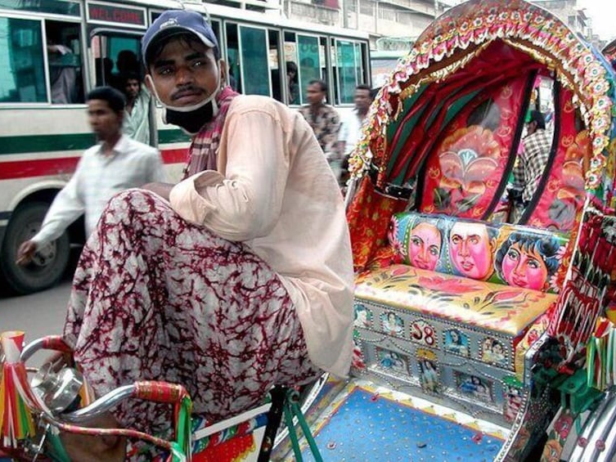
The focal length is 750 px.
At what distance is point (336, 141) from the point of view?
6919mm

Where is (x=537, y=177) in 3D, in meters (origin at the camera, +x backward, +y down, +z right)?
(-3.25, -0.24, 1.00)

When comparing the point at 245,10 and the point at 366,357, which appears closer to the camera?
the point at 366,357

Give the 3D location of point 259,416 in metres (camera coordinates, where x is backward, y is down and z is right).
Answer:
(-2.28, 0.56, -0.15)

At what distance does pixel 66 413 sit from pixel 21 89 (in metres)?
5.50

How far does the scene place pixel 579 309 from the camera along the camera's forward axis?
2.41 metres

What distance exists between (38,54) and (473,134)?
453 centimetres

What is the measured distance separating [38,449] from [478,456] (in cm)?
156

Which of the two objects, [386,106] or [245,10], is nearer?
[386,106]

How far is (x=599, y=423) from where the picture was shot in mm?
2368

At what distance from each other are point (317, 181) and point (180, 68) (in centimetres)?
44

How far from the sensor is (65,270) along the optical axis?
23.4 feet

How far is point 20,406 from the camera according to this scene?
4.81 ft

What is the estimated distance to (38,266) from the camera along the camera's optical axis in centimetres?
674

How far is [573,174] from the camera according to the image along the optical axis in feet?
10.0

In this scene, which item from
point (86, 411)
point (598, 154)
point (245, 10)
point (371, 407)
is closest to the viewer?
point (86, 411)

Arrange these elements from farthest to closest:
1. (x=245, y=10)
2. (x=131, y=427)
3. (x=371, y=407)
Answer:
(x=245, y=10) > (x=371, y=407) > (x=131, y=427)

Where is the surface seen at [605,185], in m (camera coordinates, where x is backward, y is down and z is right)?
(-2.41, -0.15, 0.97)

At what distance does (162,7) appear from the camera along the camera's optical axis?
7.50 meters

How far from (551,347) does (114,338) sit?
4.75 ft

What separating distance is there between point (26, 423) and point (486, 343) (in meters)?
1.61

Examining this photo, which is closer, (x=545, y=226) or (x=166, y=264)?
(x=166, y=264)

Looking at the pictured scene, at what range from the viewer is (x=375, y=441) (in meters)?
2.73
